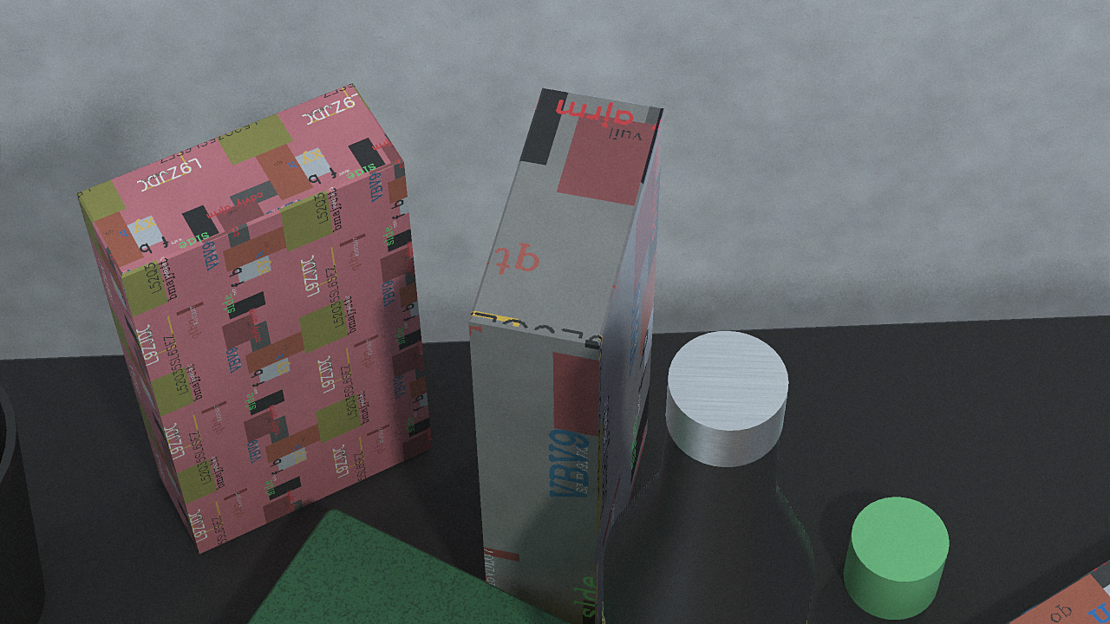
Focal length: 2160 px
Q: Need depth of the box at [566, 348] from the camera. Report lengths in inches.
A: 24.0
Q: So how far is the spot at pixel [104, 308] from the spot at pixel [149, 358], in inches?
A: 26.7
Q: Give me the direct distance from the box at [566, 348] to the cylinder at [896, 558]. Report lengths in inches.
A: 7.4
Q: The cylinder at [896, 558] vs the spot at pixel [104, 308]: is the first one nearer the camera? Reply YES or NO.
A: YES.
